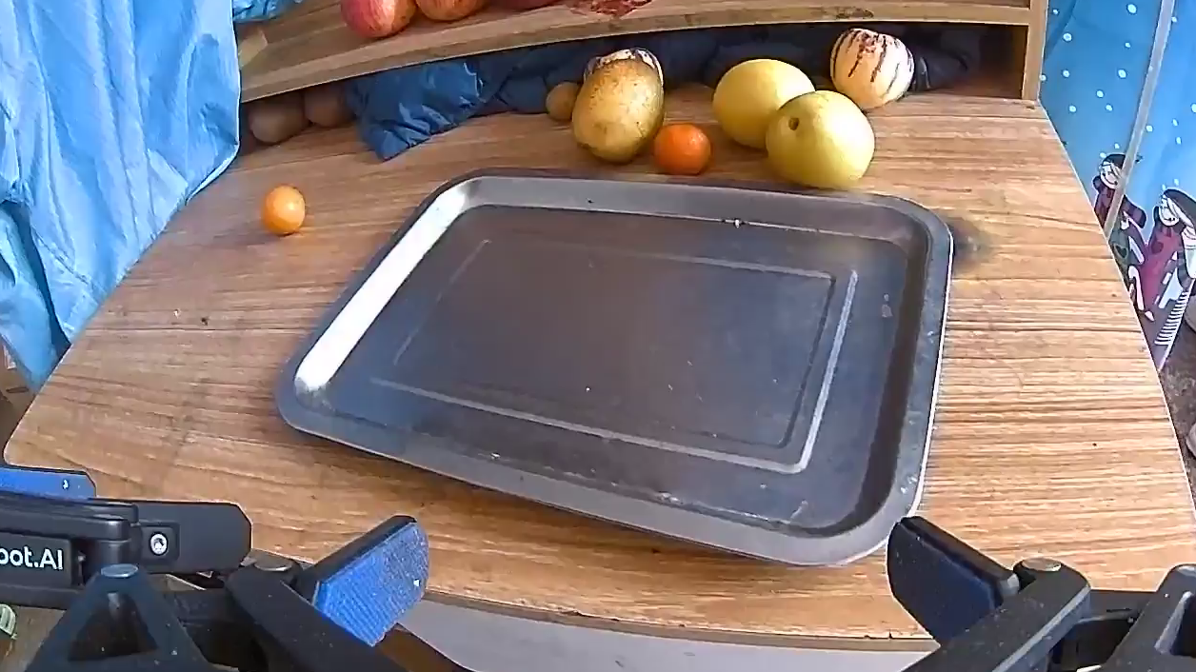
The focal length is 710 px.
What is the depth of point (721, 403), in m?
0.289
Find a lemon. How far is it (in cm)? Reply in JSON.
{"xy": [760, 101], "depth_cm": 37.9}
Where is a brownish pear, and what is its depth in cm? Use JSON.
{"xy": [619, 108], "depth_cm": 39.6}
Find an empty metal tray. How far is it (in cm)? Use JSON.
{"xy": [936, 306], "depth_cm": 28.4}
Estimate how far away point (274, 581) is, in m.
0.080
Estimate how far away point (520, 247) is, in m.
0.386
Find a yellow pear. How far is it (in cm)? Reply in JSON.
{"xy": [819, 139], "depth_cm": 33.2}
